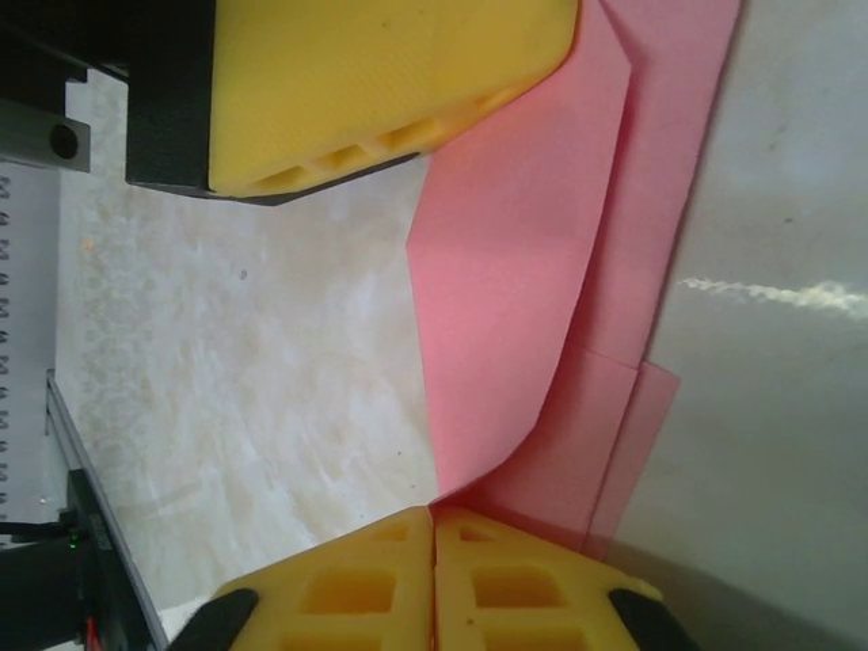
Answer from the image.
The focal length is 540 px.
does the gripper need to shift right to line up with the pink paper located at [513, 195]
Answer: Yes
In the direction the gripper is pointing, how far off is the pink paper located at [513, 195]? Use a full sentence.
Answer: Depth-wise, along the approach, the pink paper located at [513, 195] lies in front of the fingers by 17 mm.
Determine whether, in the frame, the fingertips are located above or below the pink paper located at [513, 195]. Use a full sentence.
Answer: In the frame, the fingertips are below the pink paper located at [513, 195].
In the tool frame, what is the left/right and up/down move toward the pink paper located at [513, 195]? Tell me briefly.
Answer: Go 12 mm right and 55 mm up.
